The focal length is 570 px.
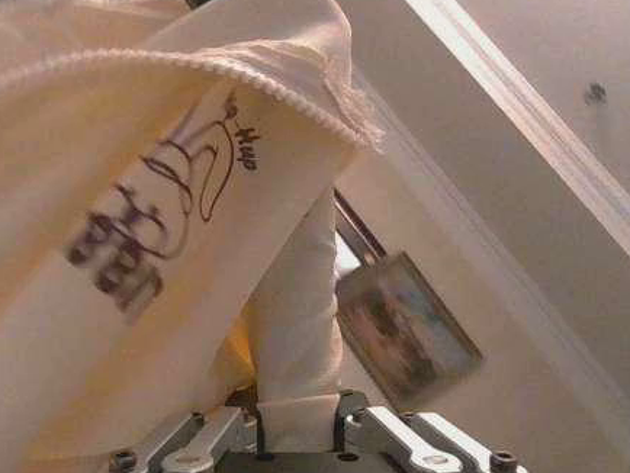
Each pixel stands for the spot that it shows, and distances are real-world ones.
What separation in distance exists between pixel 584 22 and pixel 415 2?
854 mm

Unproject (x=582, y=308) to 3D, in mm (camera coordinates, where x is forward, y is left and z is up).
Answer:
(3200, -1451, -397)

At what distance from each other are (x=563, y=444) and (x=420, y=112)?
2.117 m

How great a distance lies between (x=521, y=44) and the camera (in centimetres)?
257.9

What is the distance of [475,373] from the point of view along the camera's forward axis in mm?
3418

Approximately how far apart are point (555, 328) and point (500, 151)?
3.998ft

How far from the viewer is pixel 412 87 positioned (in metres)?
3.347

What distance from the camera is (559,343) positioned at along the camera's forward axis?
3.486 metres

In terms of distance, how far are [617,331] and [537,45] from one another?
5.039ft

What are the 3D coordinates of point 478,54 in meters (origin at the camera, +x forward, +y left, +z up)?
(2.775, -0.754, 0.846)

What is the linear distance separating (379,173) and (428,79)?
0.717 m

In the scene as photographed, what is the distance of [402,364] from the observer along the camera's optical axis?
338.8 cm

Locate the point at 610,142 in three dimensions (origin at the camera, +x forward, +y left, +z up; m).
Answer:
(2.492, -1.220, 0.385)

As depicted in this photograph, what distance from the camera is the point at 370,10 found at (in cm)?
323.4

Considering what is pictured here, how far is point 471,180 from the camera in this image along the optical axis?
341.8cm

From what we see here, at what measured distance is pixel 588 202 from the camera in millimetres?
2623

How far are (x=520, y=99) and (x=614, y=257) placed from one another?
0.839 meters

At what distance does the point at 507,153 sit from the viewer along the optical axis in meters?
2.932
